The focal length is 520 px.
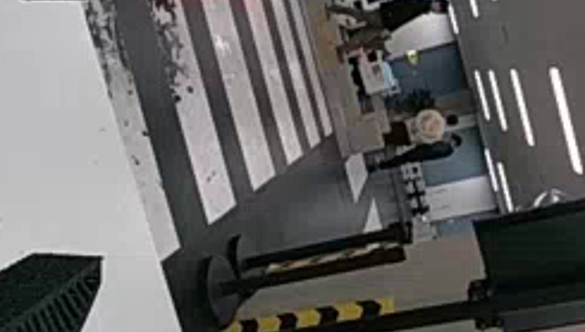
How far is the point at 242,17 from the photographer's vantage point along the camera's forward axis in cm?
385.3

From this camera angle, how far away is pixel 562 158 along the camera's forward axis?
6587mm

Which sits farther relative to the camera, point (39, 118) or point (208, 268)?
point (208, 268)

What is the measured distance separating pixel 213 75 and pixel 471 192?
42.545ft

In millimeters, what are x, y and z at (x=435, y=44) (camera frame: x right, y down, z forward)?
(4051, -3466, 14518)

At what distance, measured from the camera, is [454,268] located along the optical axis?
2510mm

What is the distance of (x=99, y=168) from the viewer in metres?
0.578

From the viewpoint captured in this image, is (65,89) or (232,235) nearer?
(65,89)

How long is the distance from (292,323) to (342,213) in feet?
11.501

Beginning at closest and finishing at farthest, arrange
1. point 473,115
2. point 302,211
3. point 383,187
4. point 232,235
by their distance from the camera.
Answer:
point 232,235
point 302,211
point 383,187
point 473,115

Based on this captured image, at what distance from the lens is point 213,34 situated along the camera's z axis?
3208mm

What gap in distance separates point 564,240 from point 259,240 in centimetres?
199.9

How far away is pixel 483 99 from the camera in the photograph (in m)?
12.206

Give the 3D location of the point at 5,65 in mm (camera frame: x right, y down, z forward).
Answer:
(-269, -94, 474)

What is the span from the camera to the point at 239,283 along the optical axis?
2432 mm

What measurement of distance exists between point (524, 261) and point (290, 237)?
8.019 feet

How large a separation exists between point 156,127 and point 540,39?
5.437 meters

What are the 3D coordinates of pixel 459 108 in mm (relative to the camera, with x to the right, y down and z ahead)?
(4691, -1628, 14561)

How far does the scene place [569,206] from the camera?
146.8cm

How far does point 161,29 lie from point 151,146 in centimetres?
67.0

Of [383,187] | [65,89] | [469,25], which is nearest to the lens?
[65,89]

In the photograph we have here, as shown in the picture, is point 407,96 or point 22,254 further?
point 407,96

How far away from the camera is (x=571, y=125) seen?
5.782m
